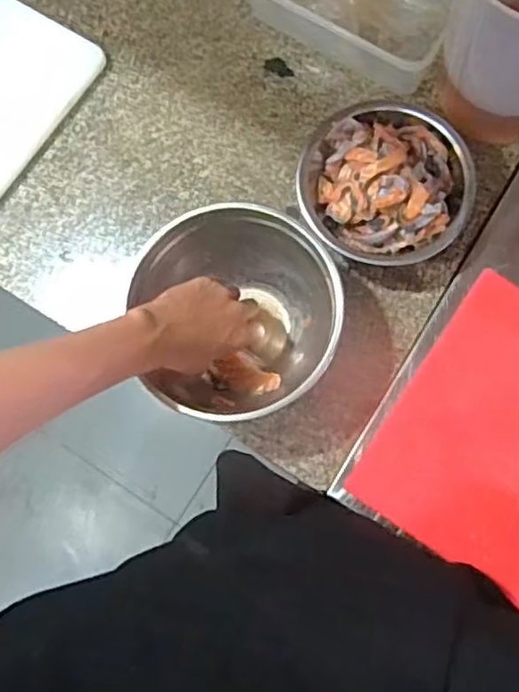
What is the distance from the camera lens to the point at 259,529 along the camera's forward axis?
0.511m

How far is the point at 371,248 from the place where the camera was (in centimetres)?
69.7

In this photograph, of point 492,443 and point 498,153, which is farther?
point 498,153

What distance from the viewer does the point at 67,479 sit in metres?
1.680

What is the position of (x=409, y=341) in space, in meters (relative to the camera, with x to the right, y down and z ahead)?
(0.167, -0.005, 0.705)

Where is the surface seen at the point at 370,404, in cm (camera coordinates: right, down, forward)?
(12.2, 6.2, 70.2)

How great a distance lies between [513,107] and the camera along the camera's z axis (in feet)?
2.097

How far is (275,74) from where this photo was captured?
2.588ft

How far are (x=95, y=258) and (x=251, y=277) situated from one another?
18.5 centimetres

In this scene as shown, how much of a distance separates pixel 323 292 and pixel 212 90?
1.080ft

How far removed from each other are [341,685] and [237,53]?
2.327 ft

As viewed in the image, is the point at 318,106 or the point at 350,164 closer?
the point at 350,164

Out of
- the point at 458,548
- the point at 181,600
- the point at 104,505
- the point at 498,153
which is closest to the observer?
the point at 181,600

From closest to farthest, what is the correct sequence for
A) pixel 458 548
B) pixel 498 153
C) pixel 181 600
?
pixel 181 600
pixel 458 548
pixel 498 153

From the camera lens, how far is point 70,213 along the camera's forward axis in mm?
791

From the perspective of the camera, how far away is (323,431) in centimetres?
70.6

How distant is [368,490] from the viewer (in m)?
0.680

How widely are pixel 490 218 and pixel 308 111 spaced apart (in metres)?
0.258

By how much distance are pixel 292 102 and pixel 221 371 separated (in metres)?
0.343

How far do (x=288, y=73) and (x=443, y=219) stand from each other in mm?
287

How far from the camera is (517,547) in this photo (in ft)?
2.069

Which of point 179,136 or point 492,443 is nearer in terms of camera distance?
point 492,443

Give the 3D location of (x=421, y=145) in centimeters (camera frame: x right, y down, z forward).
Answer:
(17.9, -22.1, 68.2)
